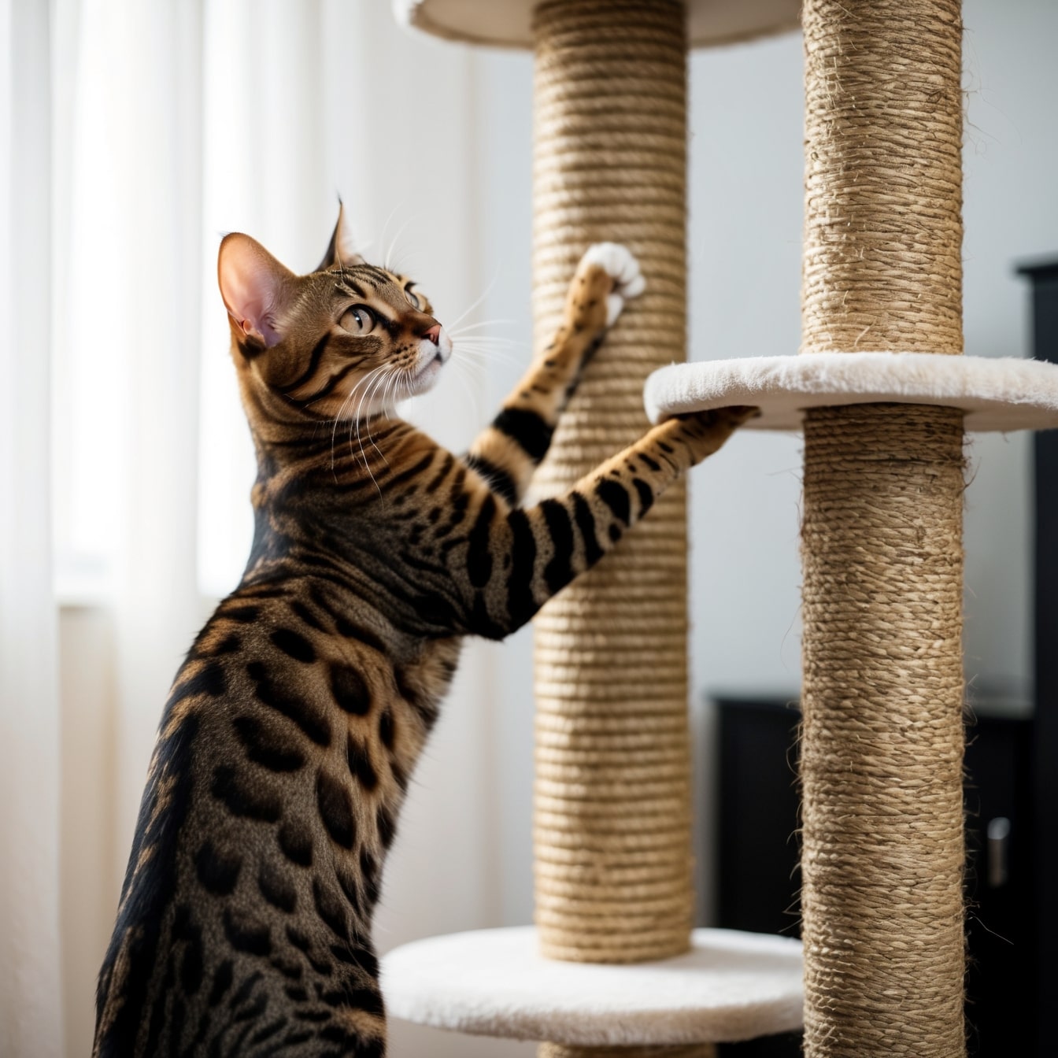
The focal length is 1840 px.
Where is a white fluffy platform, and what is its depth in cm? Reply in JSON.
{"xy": [598, 993], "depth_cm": 107.0}
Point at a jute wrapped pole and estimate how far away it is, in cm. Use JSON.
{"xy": [645, 578], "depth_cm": 114.5}
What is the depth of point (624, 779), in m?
1.145
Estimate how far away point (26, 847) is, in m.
1.207
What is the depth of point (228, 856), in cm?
90.2
